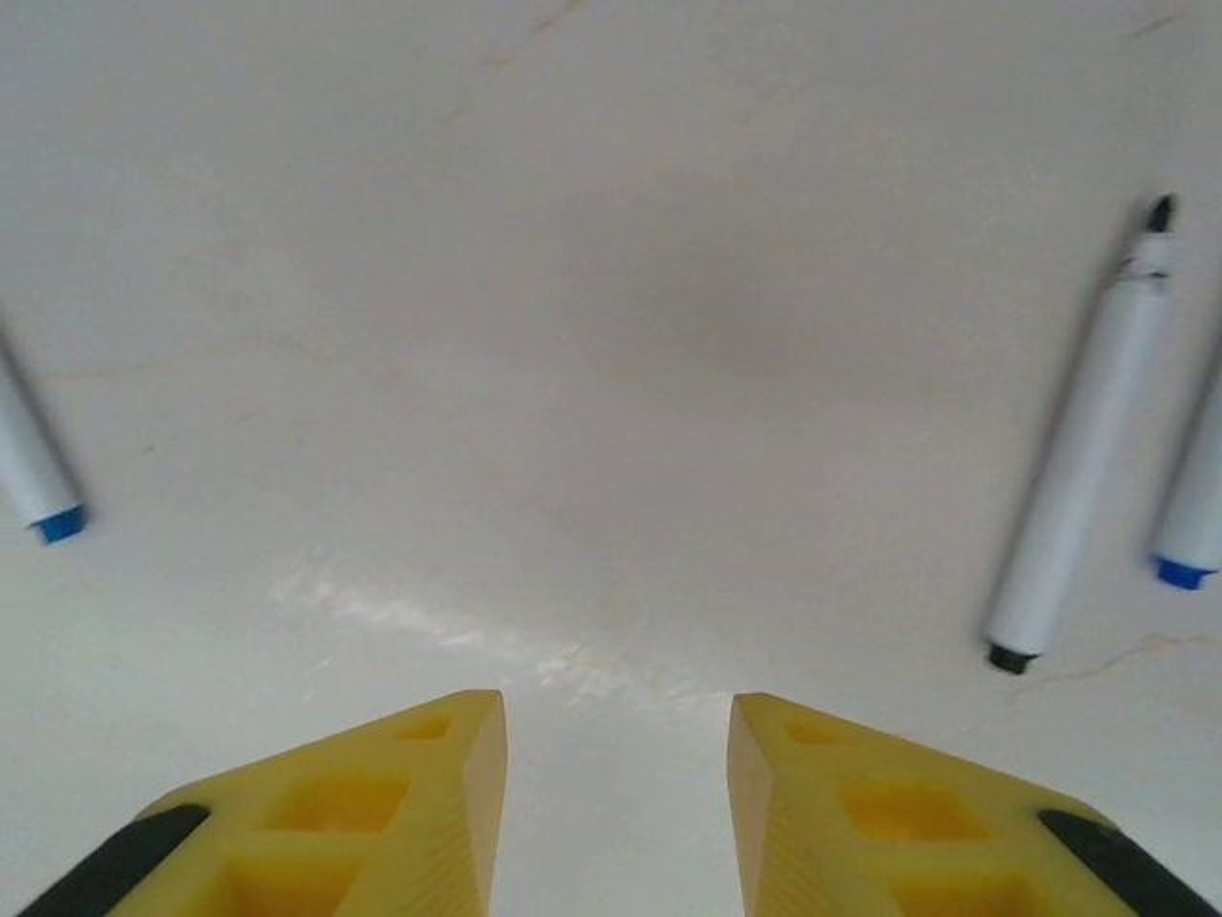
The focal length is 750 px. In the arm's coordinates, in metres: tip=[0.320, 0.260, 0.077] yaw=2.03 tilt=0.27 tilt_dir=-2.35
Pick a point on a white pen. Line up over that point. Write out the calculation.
White pen: at (1081, 478)
Going straight down, the gripper lands at: (643, 560)
Offset right in the image ~ 0.082 m
Offset up in the image ~ 0.019 m
Image right, in the arm's axes = (cos(yaw), sin(yaw)) = (cos(2.03), sin(2.03)) = (-0.443, 0.896)
Image up, in the arm's axes = (-sin(yaw), cos(yaw)) = (-0.896, -0.443)
Move = offset right * image right + offset up * image up = 0.082 * (-0.443, 0.896) + 0.019 * (-0.896, -0.443) = (-0.053, 0.065) m
Target = tip + move = (0.320, 0.260) + (-0.053, 0.065) = (0.267, 0.325) m
Length of the move = sqrt((-0.053)**2 + 0.065**2) = 0.084 m
Lined up already (within 0.02 m)? 0.084 >= 0.02, so no
